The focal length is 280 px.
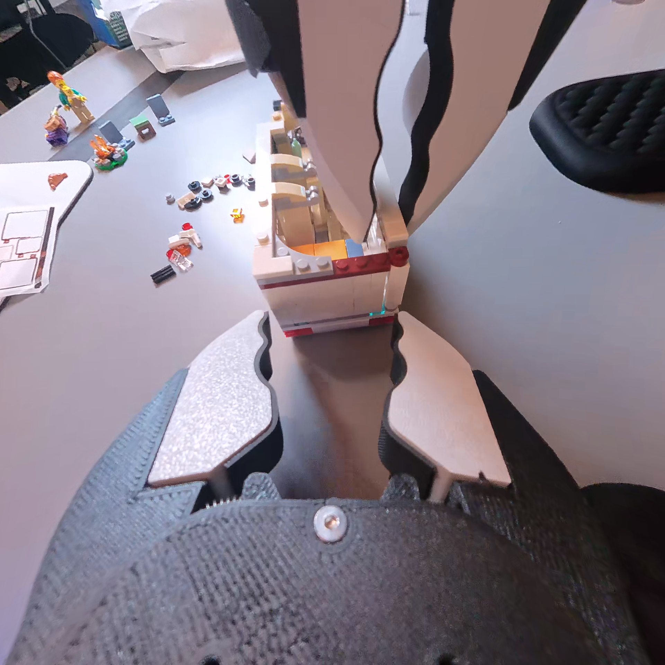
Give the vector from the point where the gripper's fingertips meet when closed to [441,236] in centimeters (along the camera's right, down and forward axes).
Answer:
(7.9, -6.1, 5.7)

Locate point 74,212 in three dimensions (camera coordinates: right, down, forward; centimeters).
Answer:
(-23.1, -10.7, 25.0)

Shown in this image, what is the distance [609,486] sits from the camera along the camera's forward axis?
0.394ft

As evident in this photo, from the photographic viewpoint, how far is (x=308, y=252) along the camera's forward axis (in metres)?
0.16

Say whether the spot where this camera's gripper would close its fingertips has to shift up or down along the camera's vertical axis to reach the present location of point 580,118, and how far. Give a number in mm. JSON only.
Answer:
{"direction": "up", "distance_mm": 157}

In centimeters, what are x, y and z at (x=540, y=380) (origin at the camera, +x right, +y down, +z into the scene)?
(11.1, 2.6, 15.0)

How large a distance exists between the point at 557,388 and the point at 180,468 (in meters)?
0.17

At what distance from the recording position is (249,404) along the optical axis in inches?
3.07

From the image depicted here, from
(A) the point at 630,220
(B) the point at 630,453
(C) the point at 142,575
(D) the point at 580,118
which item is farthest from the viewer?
(D) the point at 580,118

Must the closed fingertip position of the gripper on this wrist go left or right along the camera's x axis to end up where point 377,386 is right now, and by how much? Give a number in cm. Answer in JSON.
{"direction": "right", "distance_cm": 2.5}

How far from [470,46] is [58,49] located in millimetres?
2316

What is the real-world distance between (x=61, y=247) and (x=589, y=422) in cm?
38.2

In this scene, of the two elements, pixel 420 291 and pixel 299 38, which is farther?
pixel 420 291

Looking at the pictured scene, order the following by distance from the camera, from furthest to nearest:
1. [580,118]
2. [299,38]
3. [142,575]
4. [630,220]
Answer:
1. [580,118]
2. [630,220]
3. [299,38]
4. [142,575]

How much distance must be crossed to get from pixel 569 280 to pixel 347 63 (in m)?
0.18

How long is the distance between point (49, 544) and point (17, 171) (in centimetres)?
35.3

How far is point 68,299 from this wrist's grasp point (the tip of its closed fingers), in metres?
0.20

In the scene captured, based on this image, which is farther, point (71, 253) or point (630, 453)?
point (71, 253)

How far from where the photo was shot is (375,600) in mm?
41

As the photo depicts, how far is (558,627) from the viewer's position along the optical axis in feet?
0.13

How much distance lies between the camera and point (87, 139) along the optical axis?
0.31 m

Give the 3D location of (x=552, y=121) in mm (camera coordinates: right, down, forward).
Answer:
(178, -170, 225)

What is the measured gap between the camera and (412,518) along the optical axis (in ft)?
0.17

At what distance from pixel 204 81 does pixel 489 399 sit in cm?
47.2

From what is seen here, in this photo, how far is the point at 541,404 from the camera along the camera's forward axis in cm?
14.4

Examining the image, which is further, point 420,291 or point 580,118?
point 580,118

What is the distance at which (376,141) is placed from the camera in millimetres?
93
